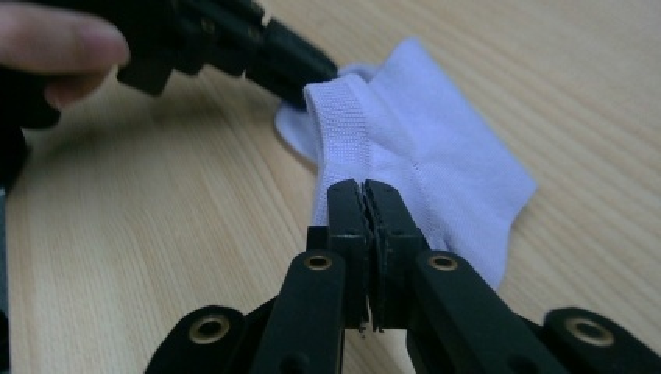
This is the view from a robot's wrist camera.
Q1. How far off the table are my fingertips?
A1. To bring its tips level with the table, the hand must descend 1.0 inches.

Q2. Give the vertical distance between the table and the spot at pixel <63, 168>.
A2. The spot at pixel <63, 168> is 0.0 inches above the table.

